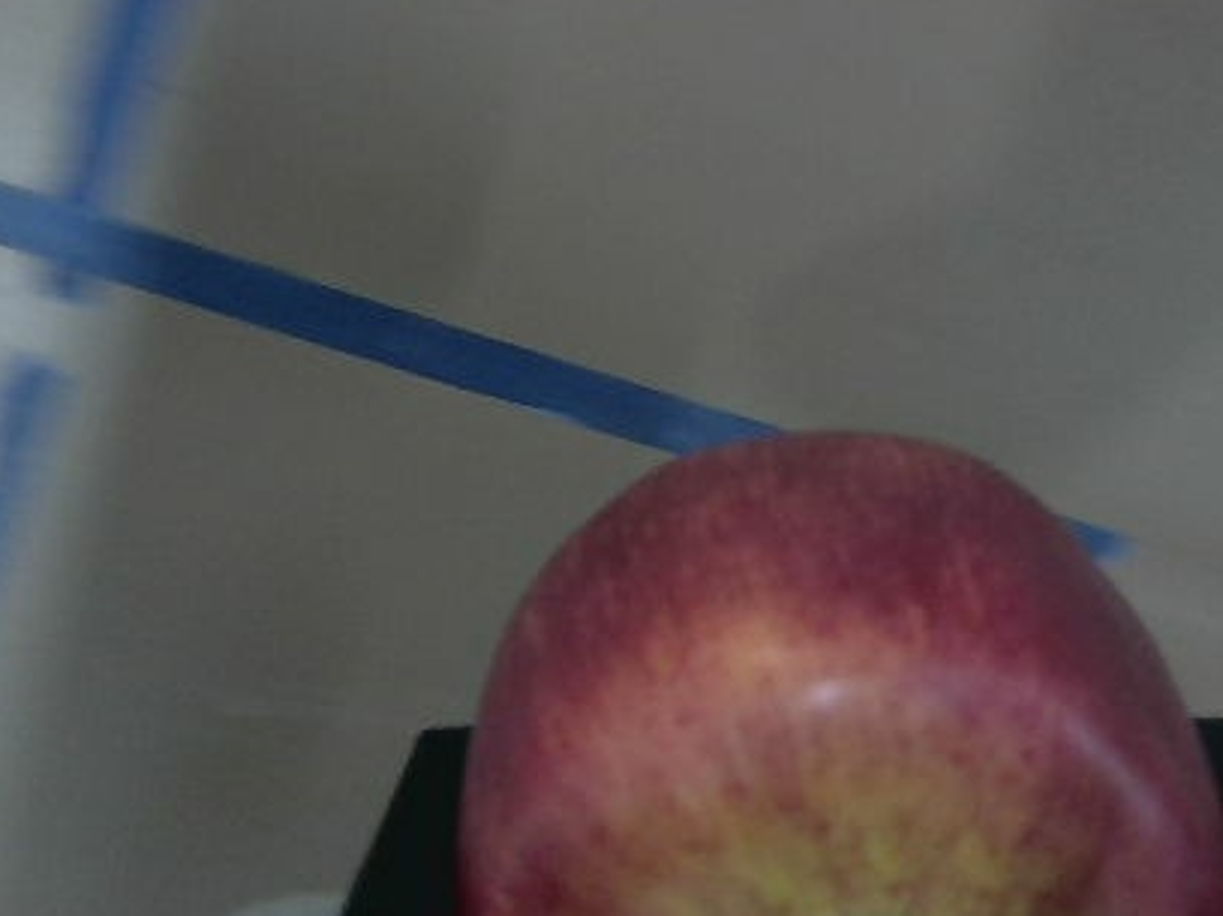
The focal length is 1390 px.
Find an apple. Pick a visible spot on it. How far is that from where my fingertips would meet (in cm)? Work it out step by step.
Where the fingertips would meet: pixel (822, 778), depth: about 16.0 cm
Apple: pixel (830, 725), depth: about 11.2 cm
Forward = object depth - fingertip depth = 11.2 - 16.0 = -4.8 cm
Right of the fingertips: about -0.3 cm
Down from the fingertips: about -2.2 cm
Total distance = sqrt(forward^2 + right^2 + down^2) = sqrt((-4.8)^2 + (-0.3)^2 + (-2.2)^2) = 5.3 cm
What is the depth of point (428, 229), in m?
0.220
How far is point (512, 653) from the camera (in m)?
0.132
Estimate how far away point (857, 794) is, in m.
0.110
